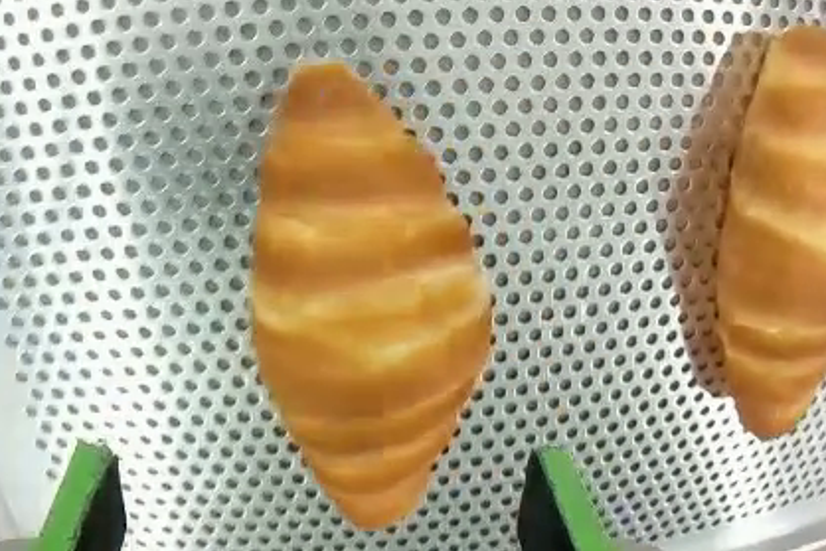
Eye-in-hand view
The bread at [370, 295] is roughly 6.6 centimetres across.
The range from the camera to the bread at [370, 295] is 18.0 centimetres.
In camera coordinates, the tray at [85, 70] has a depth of 20.0 centimetres.
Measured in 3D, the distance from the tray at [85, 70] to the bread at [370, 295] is 10.7 centimetres.
